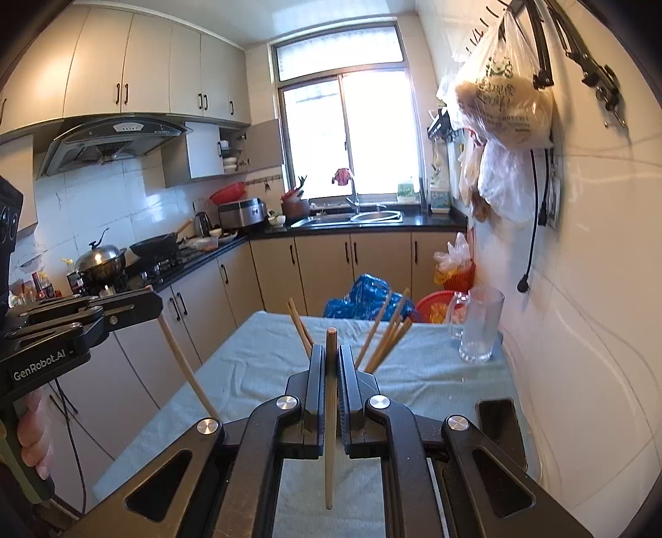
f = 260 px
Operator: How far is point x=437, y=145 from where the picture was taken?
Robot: About 147.2 cm.
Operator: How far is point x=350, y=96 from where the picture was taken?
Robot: About 167.7 cm.
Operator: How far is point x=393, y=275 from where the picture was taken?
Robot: About 153.9 cm.
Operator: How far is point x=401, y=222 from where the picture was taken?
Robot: About 146.9 cm.
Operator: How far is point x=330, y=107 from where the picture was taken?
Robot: About 176.7 cm.
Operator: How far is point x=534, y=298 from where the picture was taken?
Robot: About 51.8 cm.
